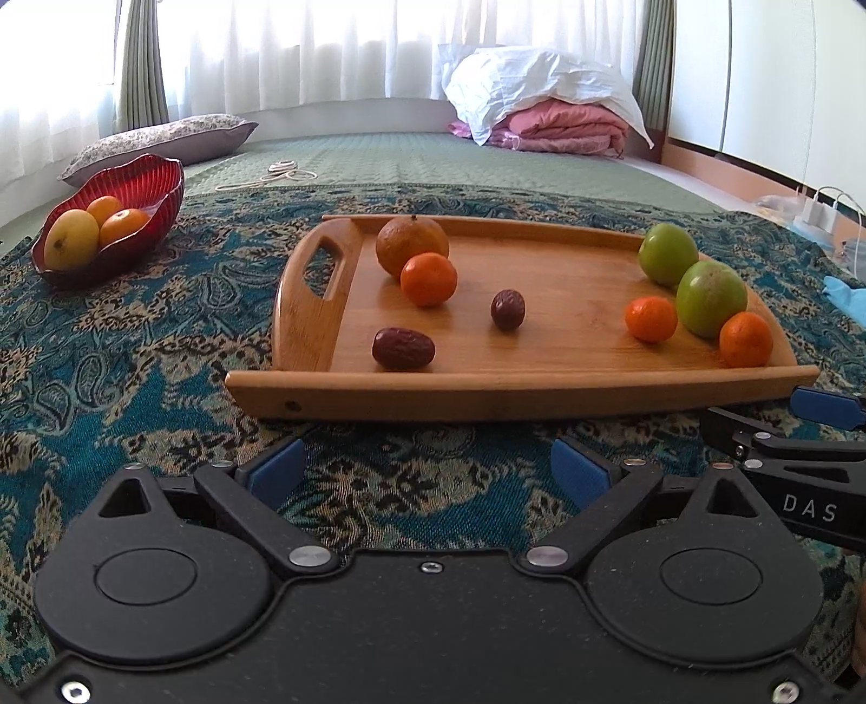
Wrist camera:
1. If this photo were printed on thin paper and viewed from the printed side, on which side would the wooden tray seen at (572, 360) be: right or left?
right
2. Reading the photo left to right like a line of English text, do you come to the red bowl seen at (149, 184) after or before the photo's centre?
before
